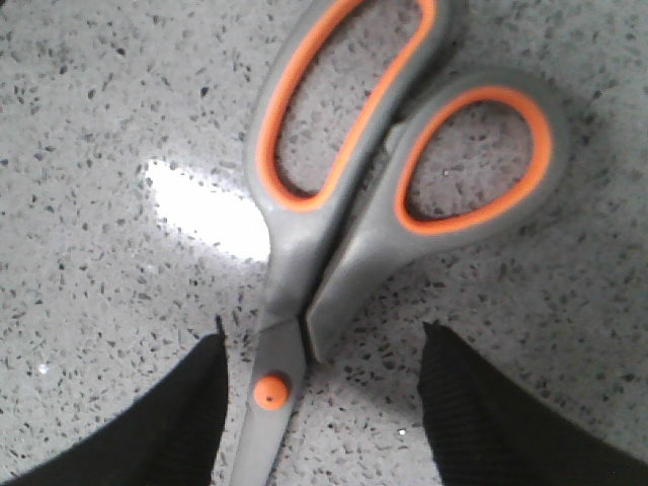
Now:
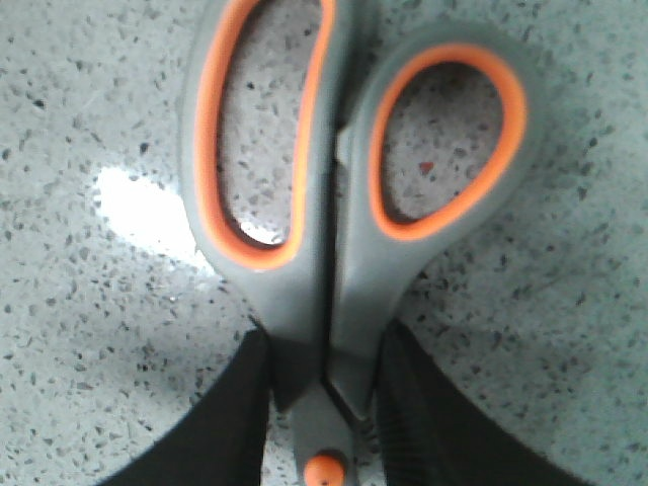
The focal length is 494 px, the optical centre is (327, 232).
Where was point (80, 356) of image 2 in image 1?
[142, 270]
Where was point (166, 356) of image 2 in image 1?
[214, 274]
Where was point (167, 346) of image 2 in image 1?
[215, 265]
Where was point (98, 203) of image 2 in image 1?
[164, 137]
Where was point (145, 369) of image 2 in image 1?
[196, 283]
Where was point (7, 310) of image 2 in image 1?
[84, 227]
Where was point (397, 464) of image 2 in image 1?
on the gripper
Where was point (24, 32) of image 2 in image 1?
out of view
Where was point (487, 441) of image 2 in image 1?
on the gripper
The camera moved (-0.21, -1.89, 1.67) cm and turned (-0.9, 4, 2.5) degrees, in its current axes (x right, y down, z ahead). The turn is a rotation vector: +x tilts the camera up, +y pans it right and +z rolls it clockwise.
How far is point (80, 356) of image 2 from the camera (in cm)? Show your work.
Match in image 1: (142, 270)
Lens distortion: small
Without the rotation = (142, 270) rotated by (0.9, -4, -2.5) degrees = (104, 272)
Shift in y = 272 - 356 = -84 px
Pixels from centre = 272 - 232 = 40 px
Depth = (focal length * move down - pixels from centre * move ahead) / shift = (494 * (-1.89) - 40 * 1.67) / (-84) = (-933.66 - 66.8) / (-84) = -1000.46 / (-84) = 11.9 cm
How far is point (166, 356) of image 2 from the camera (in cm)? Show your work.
Match in image 1: (214, 274)
Lens distortion: small
Without the rotation = (214, 274) rotated by (0.9, -4, -2.5) degrees = (179, 273)
Shift in y = 273 - 356 = -83 px
Pixels from centre = 273 - 232 = 41 px
Depth = (focal length * move down - pixels from centre * move ahead) / shift = (494 * (-1.89) - 41 * 1.67) / (-83) = (-933.66 - 68.47) / (-83) = -1002.13 / (-83) = 12.1 cm
